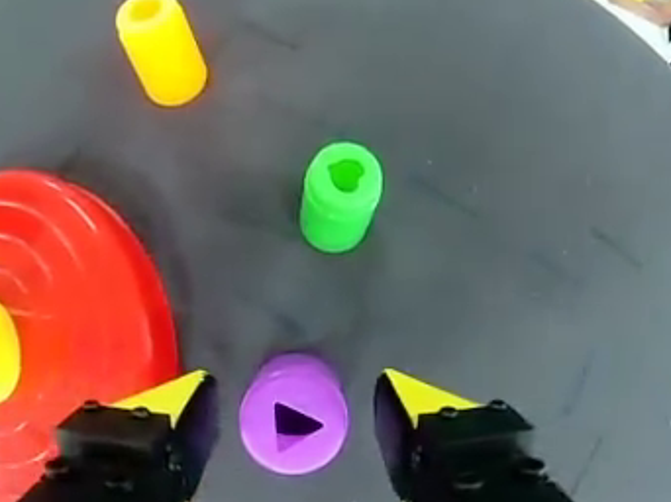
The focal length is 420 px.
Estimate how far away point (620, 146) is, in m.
0.183
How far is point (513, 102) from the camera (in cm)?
18.7
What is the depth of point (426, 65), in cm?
19.2
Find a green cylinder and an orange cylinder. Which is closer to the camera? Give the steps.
Green cylinder: at (340, 195), depth ≈ 12.4 cm
Orange cylinder: at (161, 46), depth ≈ 15.0 cm
Compare the depths: 12.4 < 15.0
Closer: green cylinder
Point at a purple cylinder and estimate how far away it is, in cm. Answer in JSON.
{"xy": [293, 410], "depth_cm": 10.8}
